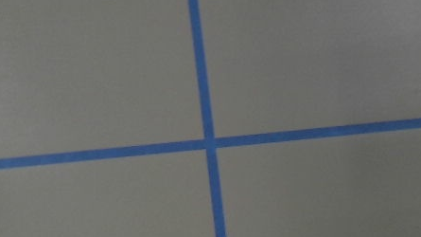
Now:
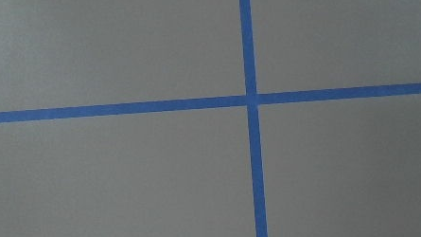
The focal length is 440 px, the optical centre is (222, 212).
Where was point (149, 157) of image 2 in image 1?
[111, 203]
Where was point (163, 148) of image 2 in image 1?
[124, 194]
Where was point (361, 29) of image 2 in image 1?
[312, 73]
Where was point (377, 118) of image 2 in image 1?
[331, 157]
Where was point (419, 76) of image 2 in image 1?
[368, 116]
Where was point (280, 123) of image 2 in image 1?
[238, 166]
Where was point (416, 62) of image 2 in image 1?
[365, 103]
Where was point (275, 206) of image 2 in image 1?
out of view
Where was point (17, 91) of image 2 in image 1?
out of view
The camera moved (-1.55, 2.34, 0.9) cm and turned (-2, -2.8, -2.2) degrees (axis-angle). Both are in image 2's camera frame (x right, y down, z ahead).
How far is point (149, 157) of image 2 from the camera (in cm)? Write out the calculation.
In image 1: (111, 203)
Lens distortion: small
With the camera's turn undone = (111, 203) rotated by (2, 2.8, 2.2) degrees = (134, 184)
Parallax in y = 184 - 157 = 27 px
Pixels from centre = 184 - 212 = -28 px
Depth = (focal length × move down - pixels from centre × move ahead) / parallax = (440 × 2.34 - (-28) × 0.9) / 27 = (1029.6 - (-25.2)) / 27 = 1054.8 / 27 = 39.1 cm
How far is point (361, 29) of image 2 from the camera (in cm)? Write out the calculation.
In image 1: (312, 73)
Lens distortion: small
With the camera's turn undone = (312, 73) rotated by (2, 2.8, 2.2) degrees = (342, 58)
Parallax in y = 58 - 29 = 29 px
Pixels from centre = 58 - 212 = -154 px
Depth = (focal length × move down - pixels from centre × move ahead) / parallax = (440 × 2.34 - (-154) × 0.9) / 29 = (1029.6 - (-138.6)) / 29 = 1168.2 / 29 = 40.3 cm
